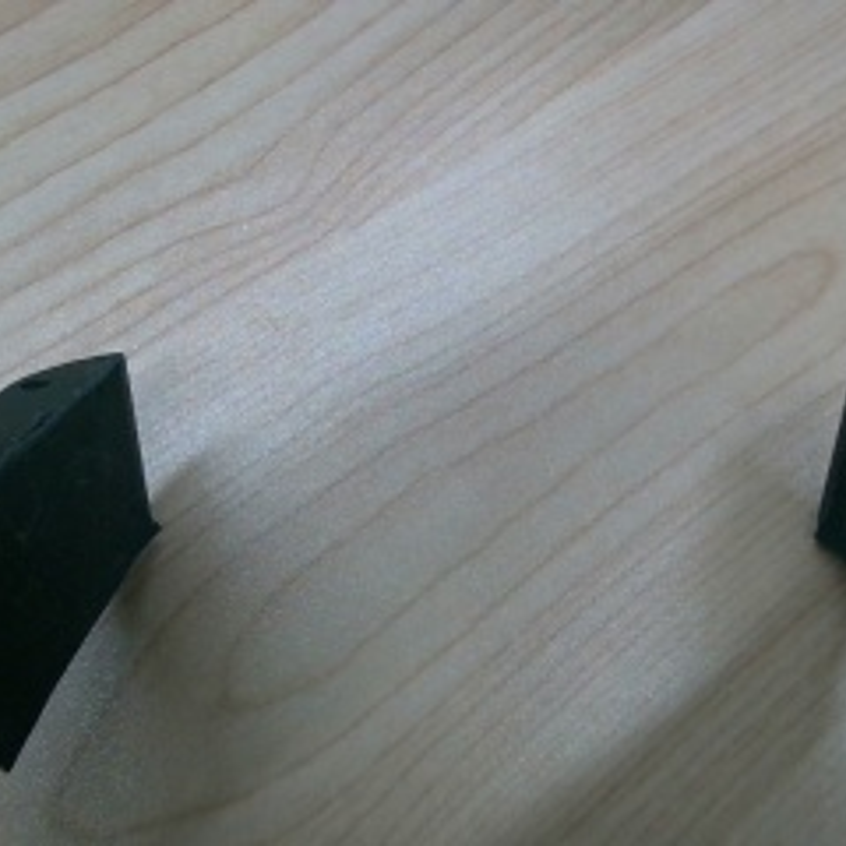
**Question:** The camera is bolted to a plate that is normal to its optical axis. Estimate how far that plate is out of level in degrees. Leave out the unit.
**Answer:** 22

